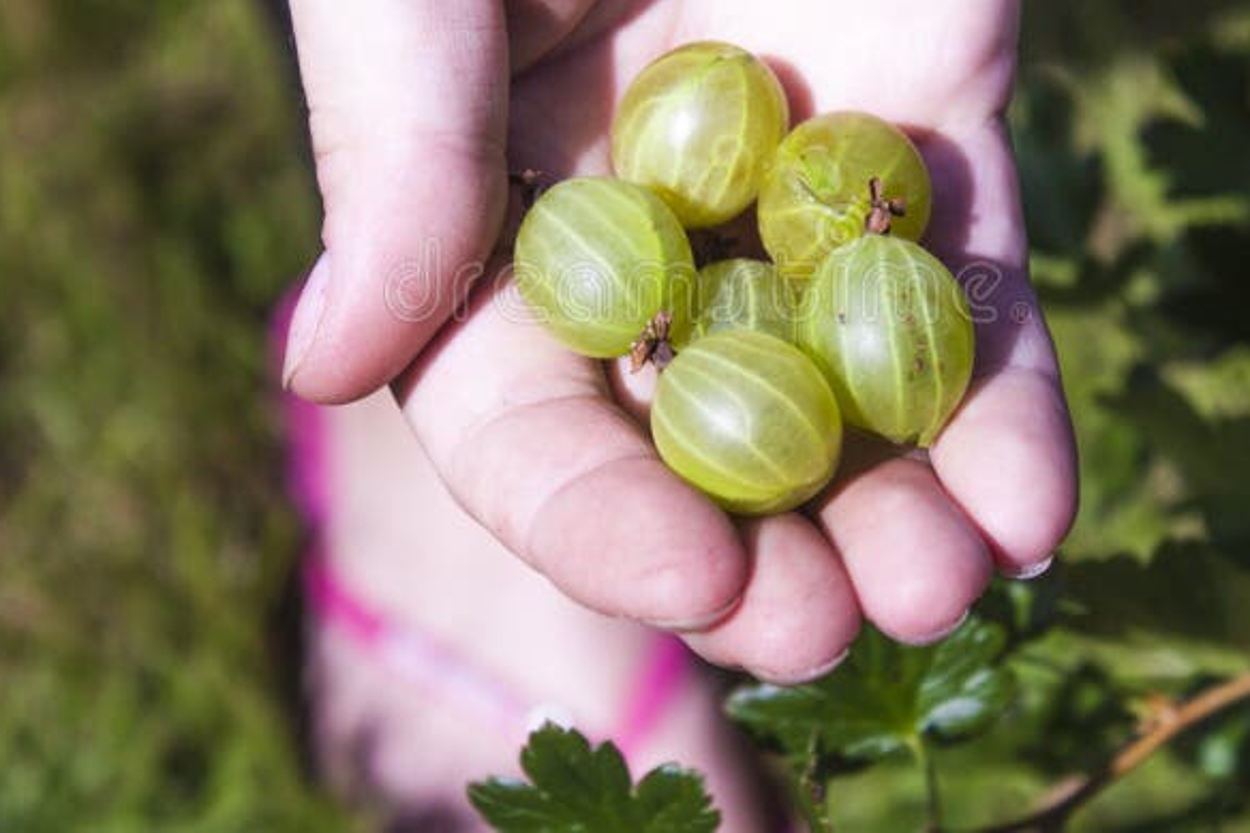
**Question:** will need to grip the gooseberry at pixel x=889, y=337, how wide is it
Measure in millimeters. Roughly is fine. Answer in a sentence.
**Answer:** For the gooseberry at pixel x=889, y=337, the width is 17 millimeters.

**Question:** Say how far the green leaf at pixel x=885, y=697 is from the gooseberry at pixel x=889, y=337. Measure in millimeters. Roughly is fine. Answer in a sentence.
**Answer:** The distance of the green leaf at pixel x=885, y=697 from the gooseberry at pixel x=889, y=337 is about 37 millimeters.

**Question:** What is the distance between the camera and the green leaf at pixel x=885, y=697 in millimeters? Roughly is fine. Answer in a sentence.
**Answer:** The depth of the green leaf at pixel x=885, y=697 is 247 millimeters.

